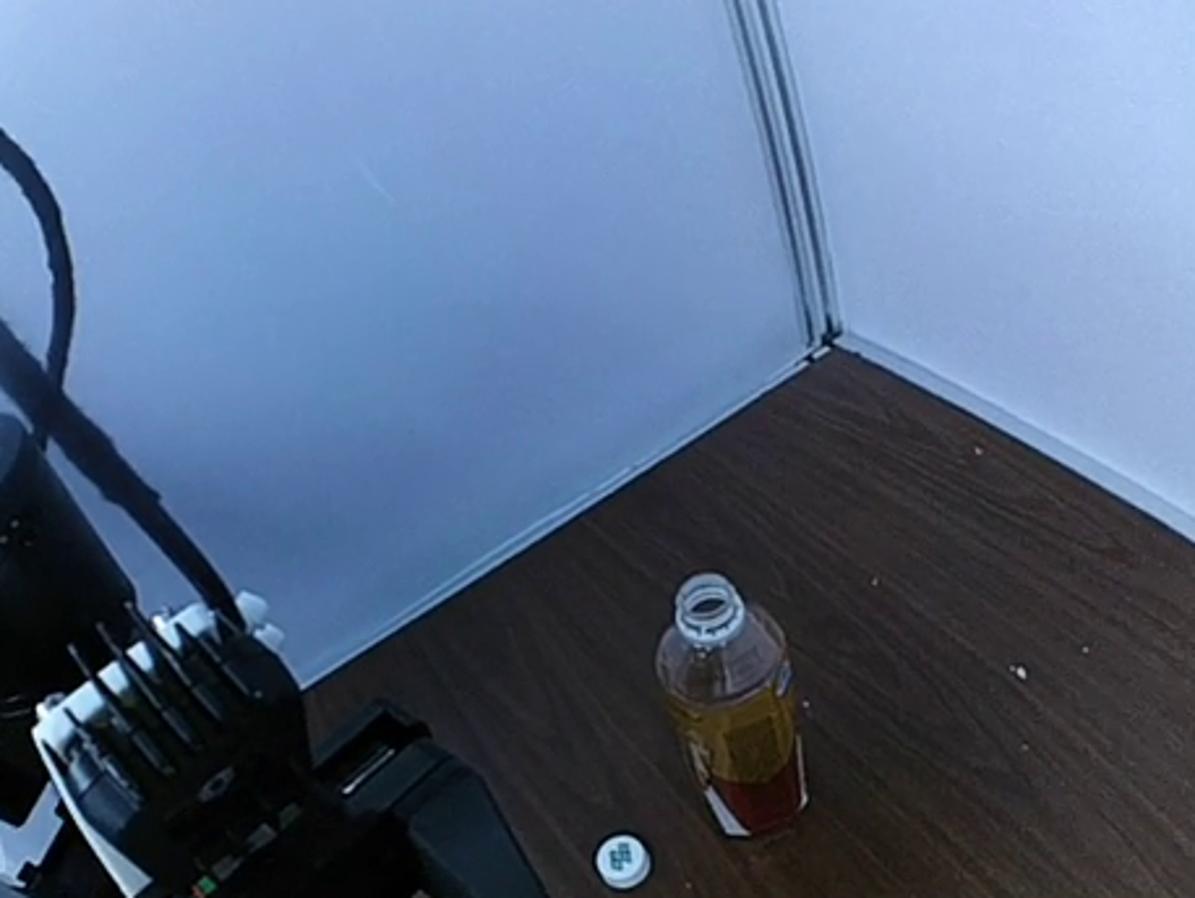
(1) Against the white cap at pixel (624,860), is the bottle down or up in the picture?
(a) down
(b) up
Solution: b
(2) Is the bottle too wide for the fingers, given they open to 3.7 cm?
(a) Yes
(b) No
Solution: a
